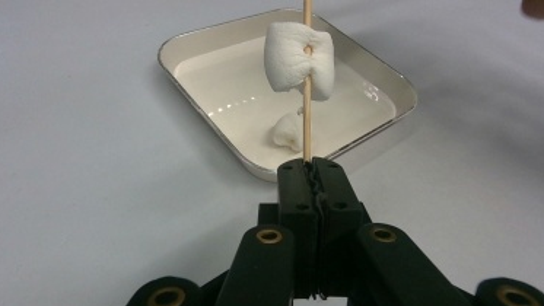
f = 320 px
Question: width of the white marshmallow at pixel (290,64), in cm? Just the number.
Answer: 2.9

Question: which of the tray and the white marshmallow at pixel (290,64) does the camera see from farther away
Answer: tray

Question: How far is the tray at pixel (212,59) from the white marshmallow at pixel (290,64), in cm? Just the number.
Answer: 14.6

